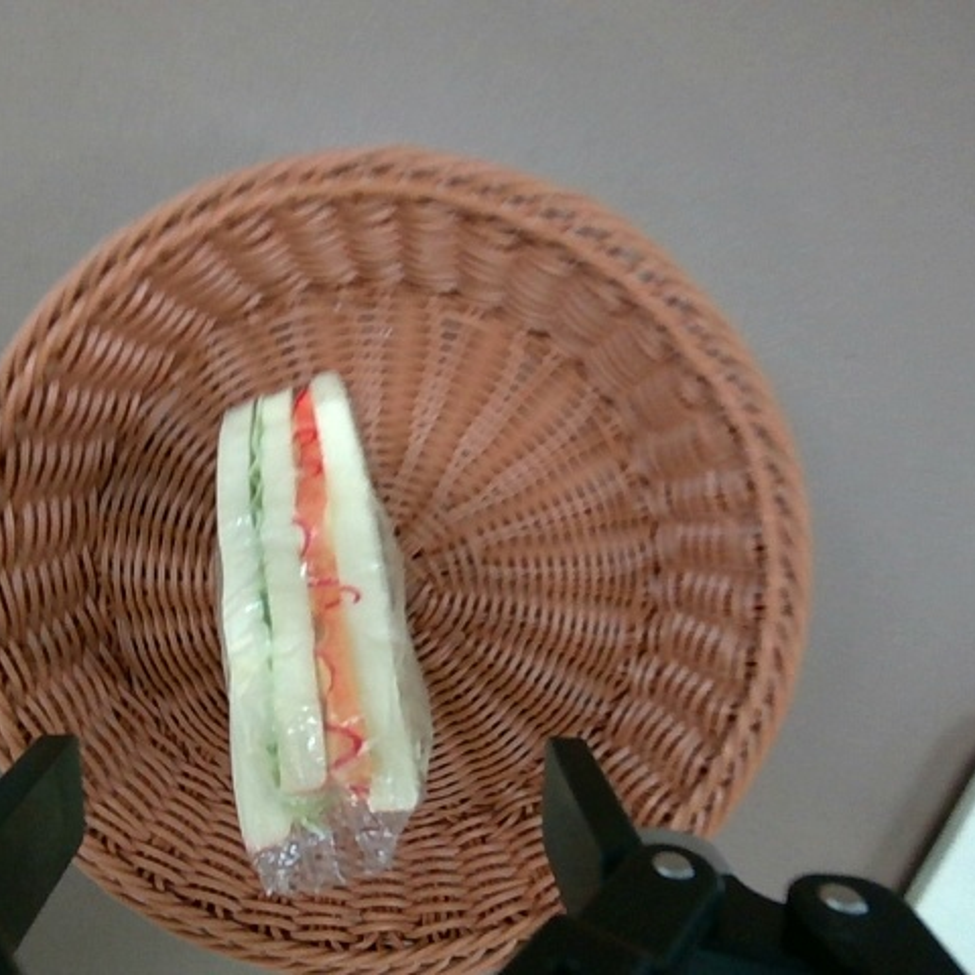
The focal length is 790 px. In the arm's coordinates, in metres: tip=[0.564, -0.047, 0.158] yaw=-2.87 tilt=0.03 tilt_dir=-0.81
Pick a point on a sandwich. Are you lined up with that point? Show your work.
Sandwich: at (313, 608)
Spot straight below the gripper: (335, 662)
Offset right in the image ~ -0.007 m
Offset up in the image ~ 0.012 m
Image right, in the arm's axes = (cos(yaw), sin(yaw)) = (cos(-2.87), sin(-2.87)) = (-0.963, -0.268)
Image up, in the arm's axes = (-sin(yaw), cos(yaw)) = (0.268, -0.963)
Move = offset right * image right + offset up * image up = -0.007 * (-0.963, -0.268) + 0.012 * (0.268, -0.963) = (0.010, -0.010) m
New position = tip + move = (0.564, -0.047) + (0.010, -0.010) = (0.574, -0.057) m
Length of the move = sqrt(0.010**2 + (-0.010)**2) = 0.014 m
Lined up (within 0.02 m)? 0.014 < 0.02, so yes
